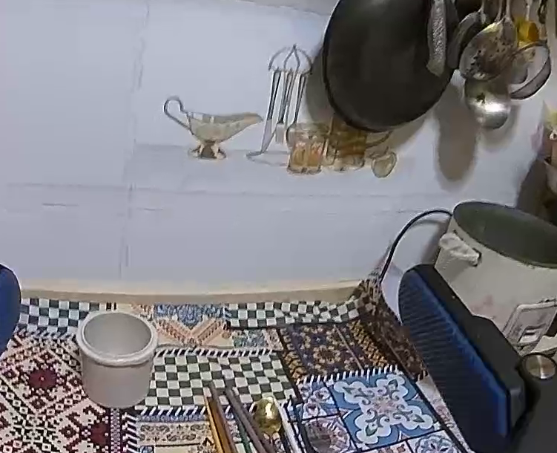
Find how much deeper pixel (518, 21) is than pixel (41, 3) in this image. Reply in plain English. Subtracting the depth of pixel (41, 3) from that of pixel (518, 21) gives 17.8 cm.
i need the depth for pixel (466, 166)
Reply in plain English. The estimated depth of pixel (466, 166) from the camera is 78.3 cm.
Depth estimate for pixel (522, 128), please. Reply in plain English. Measured from the camera, pixel (522, 128) is 80.3 cm away.
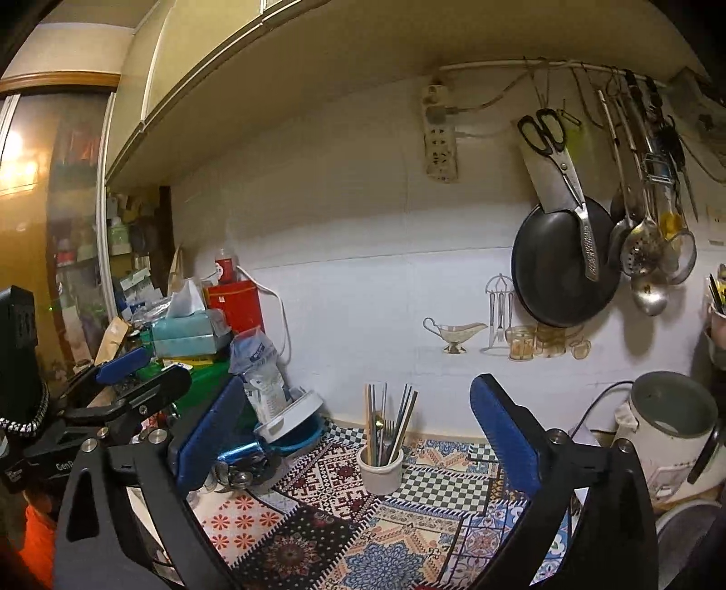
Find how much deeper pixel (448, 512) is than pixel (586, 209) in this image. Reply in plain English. Subtracting the depth of pixel (586, 209) from that of pixel (448, 512) gives 9.4 cm.
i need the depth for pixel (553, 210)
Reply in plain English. The estimated depth of pixel (553, 210) from the camera is 34.7 cm.
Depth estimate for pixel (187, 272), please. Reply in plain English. Measured from the camera, pixel (187, 272) is 91.2 cm away.
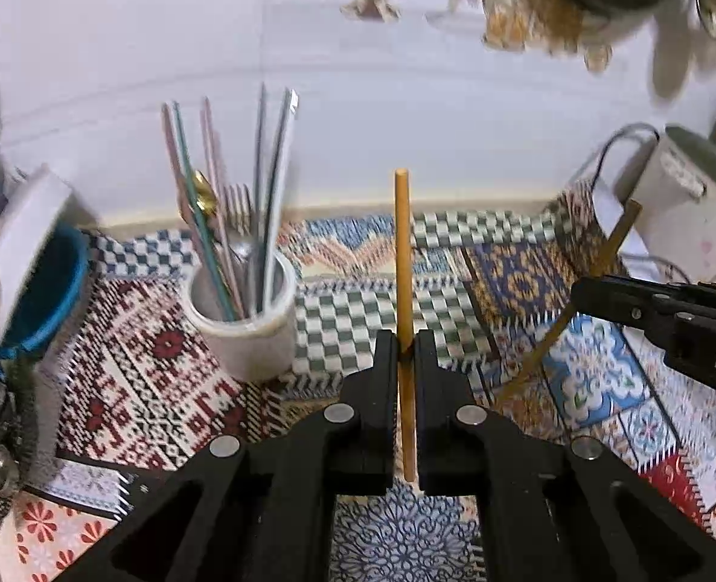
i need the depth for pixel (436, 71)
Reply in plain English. The estimated depth of pixel (436, 71) from the camera is 32.2 cm.
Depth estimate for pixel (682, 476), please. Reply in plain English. Measured from the camera, pixel (682, 476) is 24.0 cm away.
